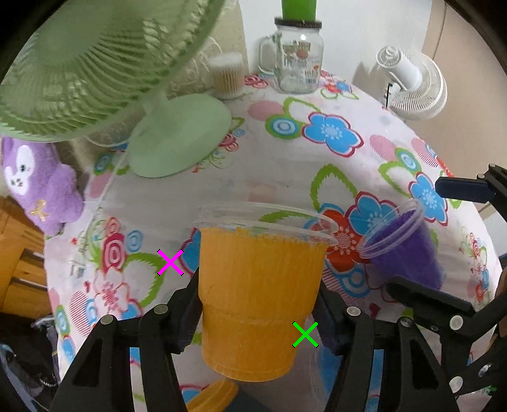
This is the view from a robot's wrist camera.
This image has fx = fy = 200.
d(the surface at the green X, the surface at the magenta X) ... 5.9 inches
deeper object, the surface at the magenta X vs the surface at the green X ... The surface at the magenta X
